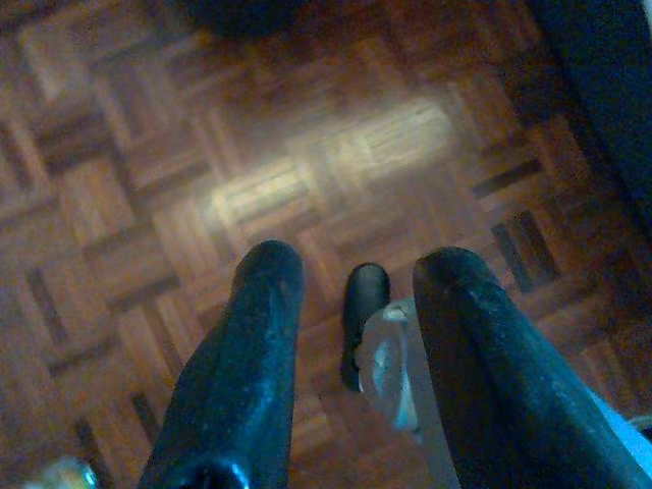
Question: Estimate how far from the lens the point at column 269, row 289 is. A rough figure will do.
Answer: 8 cm

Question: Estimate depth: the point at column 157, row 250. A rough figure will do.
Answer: 67 cm

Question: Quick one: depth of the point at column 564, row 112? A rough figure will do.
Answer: 69 cm

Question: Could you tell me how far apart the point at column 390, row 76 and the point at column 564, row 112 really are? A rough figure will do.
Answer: 30 cm

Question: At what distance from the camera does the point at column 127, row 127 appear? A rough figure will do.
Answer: 68 cm

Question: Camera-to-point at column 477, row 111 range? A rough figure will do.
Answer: 69 cm

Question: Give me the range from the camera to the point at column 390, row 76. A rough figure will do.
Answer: 69 cm

